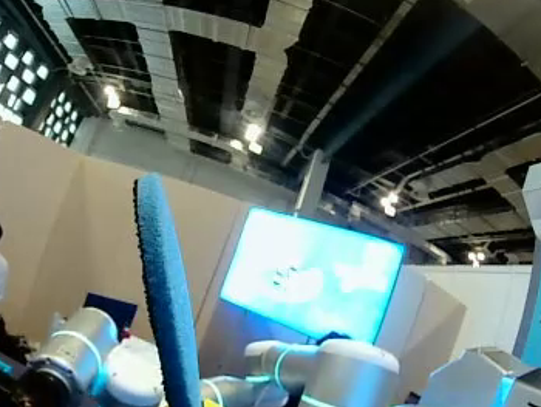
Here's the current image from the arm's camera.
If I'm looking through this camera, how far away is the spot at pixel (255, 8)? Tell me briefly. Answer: It's about 3.77 meters away.
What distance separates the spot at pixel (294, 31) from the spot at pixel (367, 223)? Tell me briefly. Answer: It's about 5.05 meters.
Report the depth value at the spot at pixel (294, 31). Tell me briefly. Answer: It's about 3.64 meters away.
